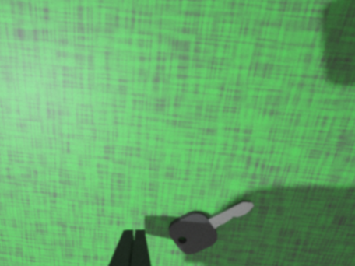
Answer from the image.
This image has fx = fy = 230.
Operator: Tell me how far it is between pixel (166,207) and the key at (203,226). Answer in a sentence.
Robot: The straight-line distance between pixel (166,207) and the key at (203,226) is 1.8 cm.
Operator: What is the distance between the camera and the key at (203,226)? Answer in a sentence.
Robot: As far as I can tell, the key at (203,226) is 10.2 cm from the camera.
Operator: At what distance from the camera does pixel (217,82) appear? Answer in a sentence.
Robot: As far as I can tell, pixel (217,82) is 9.0 cm from the camera.
Operator: From the camera, how far is pixel (102,66)? Tell me briefly.
Robot: Measured from the camera, pixel (102,66) is 8.6 cm away.
Operator: Where along the depth axis is pixel (166,207), counting from the camera? Answer in a sentence.
Robot: From where the picture was taken, pixel (166,207) is about 10.2 cm away.
Operator: Find the depth of pixel (239,236). Tell me briefly.
Robot: The camera is separated from pixel (239,236) by 10.7 cm.
Operator: So is pixel (35,15) further from the camera than 5 cm, would you say?
Robot: Yes
